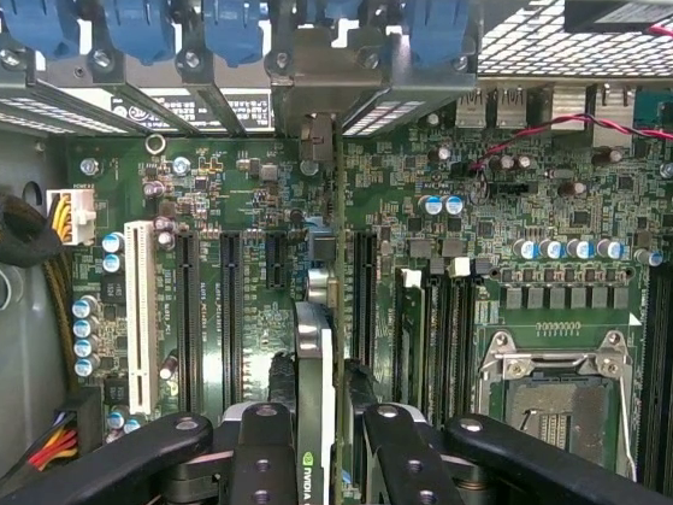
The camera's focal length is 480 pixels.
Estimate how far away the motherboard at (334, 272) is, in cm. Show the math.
Physical size ~ 27.6 cm
Edge pixels: (73, 254), (651, 295)
Apparent size = sqrt((651 - 73)**2 + (295 - 254)**2) = 579 px
Depth = focal length * physical size / apparent size = 480 * 27.6 / 579 = 22.9 cm
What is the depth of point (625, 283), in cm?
22.6
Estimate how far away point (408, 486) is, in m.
0.074
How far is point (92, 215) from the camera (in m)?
0.207
